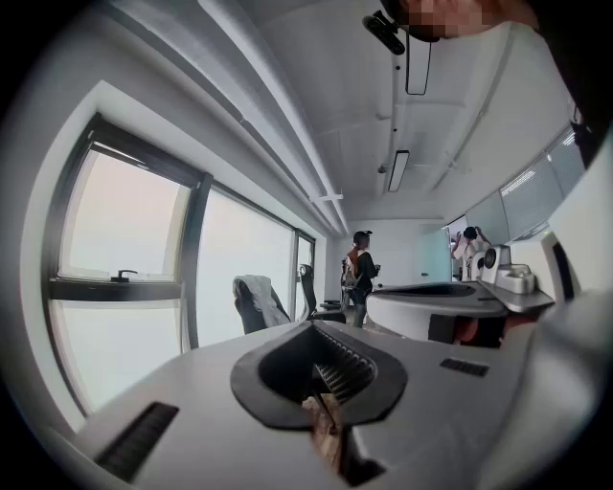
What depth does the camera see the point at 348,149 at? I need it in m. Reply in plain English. Seen from the camera, the point at 348,149 lies at a depth of 2.01 meters.
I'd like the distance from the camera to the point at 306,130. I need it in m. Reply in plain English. The estimated depth of the point at 306,130 from the camera is 0.79 meters.
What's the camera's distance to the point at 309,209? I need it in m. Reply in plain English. The depth of the point at 309,209 is 2.12 meters.
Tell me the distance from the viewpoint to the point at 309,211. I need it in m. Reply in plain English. The distance between the lens and the point at 309,211 is 2.20 meters.
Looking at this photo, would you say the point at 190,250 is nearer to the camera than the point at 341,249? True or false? True.
